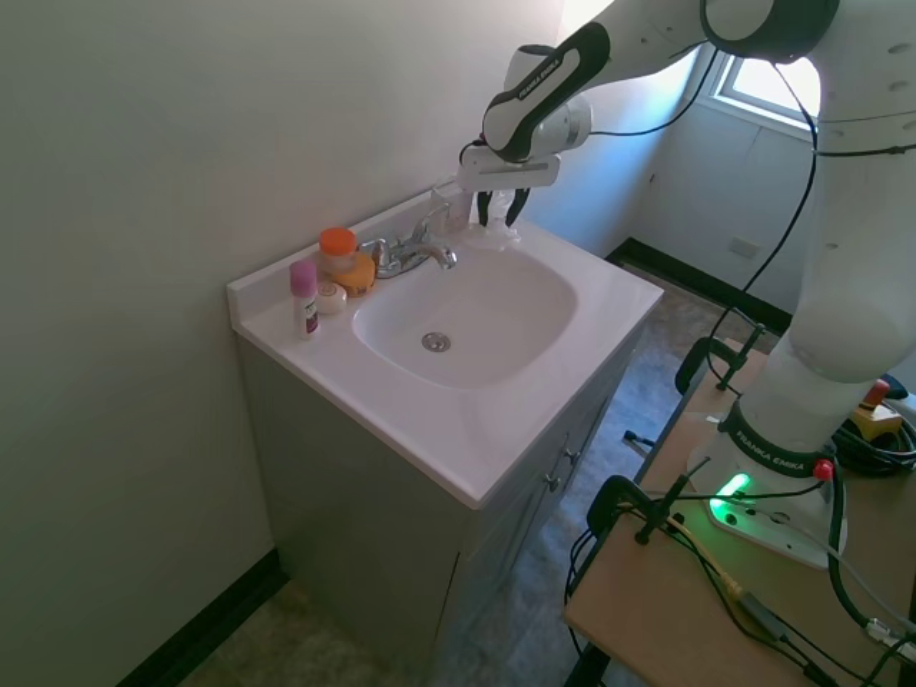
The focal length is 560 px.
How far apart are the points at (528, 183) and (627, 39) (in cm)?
40.7
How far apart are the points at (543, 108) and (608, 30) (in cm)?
12.5
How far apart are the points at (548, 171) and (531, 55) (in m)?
0.236
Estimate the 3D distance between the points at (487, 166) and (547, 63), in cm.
28.0
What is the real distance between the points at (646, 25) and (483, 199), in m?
0.461
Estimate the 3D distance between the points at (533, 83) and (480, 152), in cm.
23.3
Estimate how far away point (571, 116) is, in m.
0.863
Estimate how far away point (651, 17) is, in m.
0.654
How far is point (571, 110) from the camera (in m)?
0.862
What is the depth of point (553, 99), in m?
0.761
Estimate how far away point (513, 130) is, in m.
0.827
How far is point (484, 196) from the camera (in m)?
1.074
